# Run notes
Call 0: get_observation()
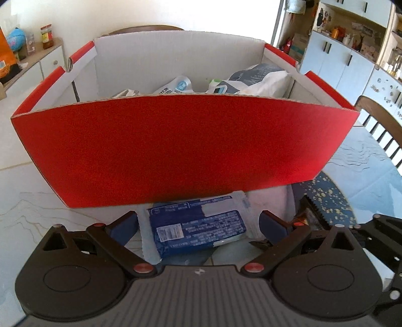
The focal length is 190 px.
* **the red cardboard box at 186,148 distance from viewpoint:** 115 mm
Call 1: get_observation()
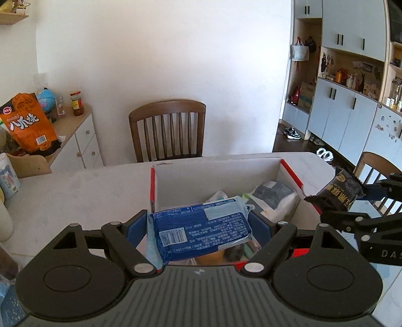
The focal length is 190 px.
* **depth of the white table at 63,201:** 393 mm
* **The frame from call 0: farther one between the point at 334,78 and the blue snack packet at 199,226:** the point at 334,78
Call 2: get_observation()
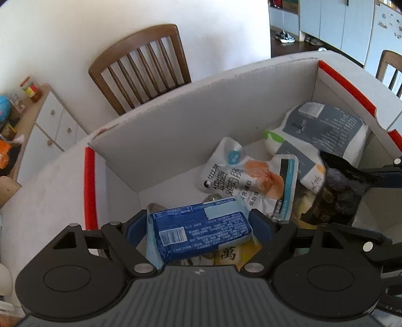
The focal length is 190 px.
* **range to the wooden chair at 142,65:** 792 mm
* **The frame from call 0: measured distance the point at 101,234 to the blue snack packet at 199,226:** 77 mm
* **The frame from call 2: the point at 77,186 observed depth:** 282 mm
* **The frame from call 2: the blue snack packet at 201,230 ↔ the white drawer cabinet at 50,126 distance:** 812 mm
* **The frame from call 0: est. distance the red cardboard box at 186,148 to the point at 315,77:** 180 mm
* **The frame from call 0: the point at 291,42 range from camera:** 2001 mm
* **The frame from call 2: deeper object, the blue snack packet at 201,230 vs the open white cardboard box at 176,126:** the open white cardboard box
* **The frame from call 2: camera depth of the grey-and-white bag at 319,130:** 163 mm
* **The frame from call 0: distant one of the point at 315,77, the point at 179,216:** the point at 315,77
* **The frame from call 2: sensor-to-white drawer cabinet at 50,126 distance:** 598 mm
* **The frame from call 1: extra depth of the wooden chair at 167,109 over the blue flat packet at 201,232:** 889 mm
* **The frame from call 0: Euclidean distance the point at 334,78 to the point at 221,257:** 2364 mm
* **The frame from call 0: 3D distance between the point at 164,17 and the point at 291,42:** 2193 mm
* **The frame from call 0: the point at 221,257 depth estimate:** 139 mm
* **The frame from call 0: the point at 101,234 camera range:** 84 mm
